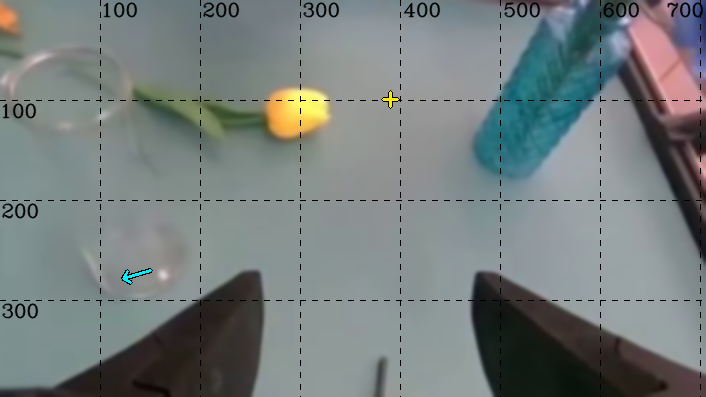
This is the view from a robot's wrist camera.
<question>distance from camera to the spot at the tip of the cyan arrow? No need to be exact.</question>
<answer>28cm, roughly.</answer>
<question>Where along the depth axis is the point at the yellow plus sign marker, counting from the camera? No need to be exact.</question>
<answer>I'd say 40cm.</answer>
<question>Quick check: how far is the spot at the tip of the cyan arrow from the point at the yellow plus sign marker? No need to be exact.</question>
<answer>My estimate is 24cm.</answer>
